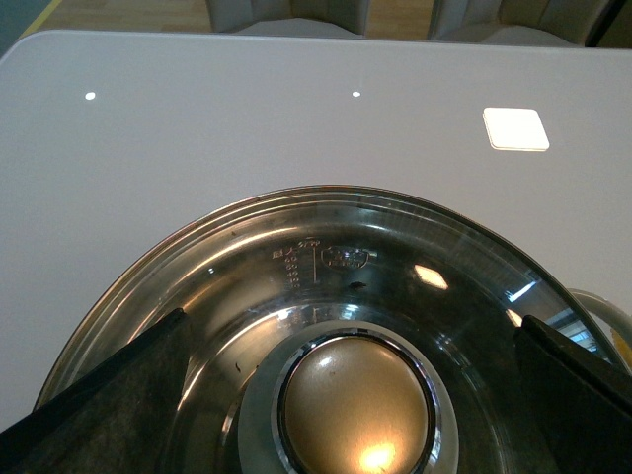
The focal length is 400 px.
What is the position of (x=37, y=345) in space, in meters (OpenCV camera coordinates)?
(-0.223, 0.083, 0.313)

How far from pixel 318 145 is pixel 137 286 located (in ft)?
1.000

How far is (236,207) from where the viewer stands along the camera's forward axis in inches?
7.95

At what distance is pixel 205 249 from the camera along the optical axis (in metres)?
0.198

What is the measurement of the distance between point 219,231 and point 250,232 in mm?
16

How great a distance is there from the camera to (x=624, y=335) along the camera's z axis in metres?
0.194

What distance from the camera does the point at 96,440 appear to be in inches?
2.56

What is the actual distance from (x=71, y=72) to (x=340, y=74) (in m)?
0.366

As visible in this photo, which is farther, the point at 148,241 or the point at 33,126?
the point at 33,126

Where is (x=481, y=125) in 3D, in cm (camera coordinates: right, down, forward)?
(19.7, -13.7, 46.3)

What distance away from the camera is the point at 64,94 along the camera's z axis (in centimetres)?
50.6

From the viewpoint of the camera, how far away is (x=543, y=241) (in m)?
0.371

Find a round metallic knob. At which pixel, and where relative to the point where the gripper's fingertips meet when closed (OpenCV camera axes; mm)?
(355, 411), offset (2, 23, 0)

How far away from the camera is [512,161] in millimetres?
430

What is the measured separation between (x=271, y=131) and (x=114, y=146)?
0.180 metres

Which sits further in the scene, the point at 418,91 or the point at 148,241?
the point at 418,91

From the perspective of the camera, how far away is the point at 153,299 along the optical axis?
0.612 feet

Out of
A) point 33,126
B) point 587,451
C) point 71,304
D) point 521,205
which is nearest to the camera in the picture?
point 587,451
